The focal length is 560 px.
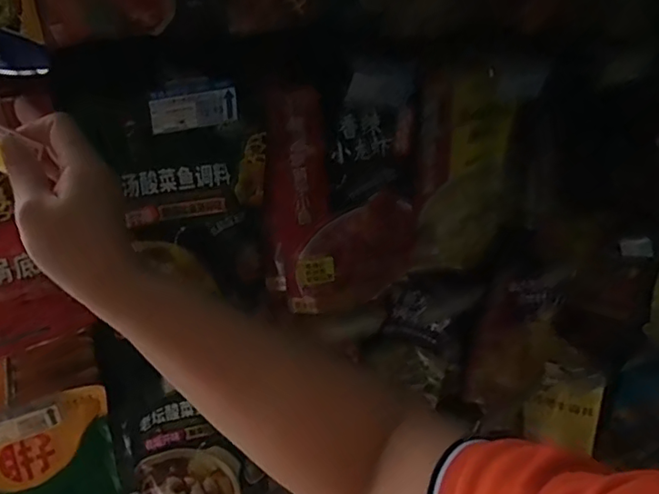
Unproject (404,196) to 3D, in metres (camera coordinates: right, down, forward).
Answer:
(0.092, -0.062, 0.694)

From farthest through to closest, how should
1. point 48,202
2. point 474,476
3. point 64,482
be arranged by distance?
point 64,482 → point 48,202 → point 474,476

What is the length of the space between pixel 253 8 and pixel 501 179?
44.5cm

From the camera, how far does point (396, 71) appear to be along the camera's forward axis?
60.2 cm

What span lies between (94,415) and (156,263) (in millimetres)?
206

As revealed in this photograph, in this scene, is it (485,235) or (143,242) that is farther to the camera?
(485,235)

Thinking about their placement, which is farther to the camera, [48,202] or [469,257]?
[469,257]

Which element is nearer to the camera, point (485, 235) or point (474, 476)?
point (474, 476)

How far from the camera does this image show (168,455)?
68.9 cm

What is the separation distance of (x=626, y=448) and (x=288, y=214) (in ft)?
4.068

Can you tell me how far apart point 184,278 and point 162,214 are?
0.072 metres

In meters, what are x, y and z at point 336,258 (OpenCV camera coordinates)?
(0.008, 0.013, 0.666)

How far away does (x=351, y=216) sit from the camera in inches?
25.94

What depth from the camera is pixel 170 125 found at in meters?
0.485

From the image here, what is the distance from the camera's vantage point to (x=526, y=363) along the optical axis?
1000 mm

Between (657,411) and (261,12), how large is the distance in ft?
4.942

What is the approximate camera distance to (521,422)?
48.66 inches

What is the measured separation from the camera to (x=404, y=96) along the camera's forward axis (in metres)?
0.625

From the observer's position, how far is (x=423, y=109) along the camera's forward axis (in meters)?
0.657

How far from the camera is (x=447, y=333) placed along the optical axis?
914 millimetres

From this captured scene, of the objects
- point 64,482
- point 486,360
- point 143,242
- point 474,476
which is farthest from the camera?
point 486,360

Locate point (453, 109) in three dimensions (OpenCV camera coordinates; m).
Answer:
(0.147, -0.164, 0.678)

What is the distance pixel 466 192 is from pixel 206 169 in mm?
372
